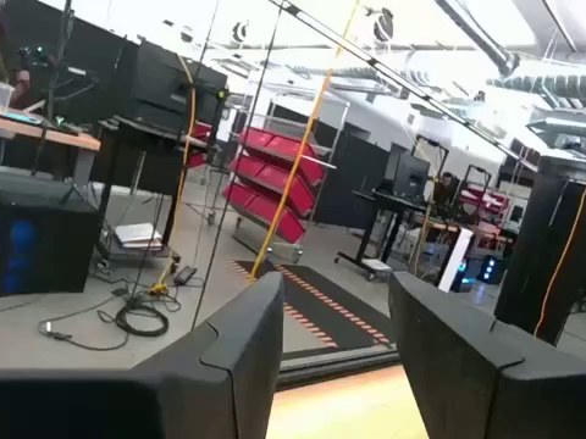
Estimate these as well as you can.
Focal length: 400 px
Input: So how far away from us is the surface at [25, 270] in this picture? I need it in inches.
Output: 81.4 inches
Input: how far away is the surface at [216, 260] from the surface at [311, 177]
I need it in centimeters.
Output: 139.6 centimeters
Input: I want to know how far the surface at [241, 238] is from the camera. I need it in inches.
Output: 184.8 inches
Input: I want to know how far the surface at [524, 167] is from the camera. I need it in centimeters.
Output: 496.4 centimeters
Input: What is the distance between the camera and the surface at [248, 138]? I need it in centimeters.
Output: 480.1 centimeters
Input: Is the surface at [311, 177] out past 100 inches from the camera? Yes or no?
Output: yes
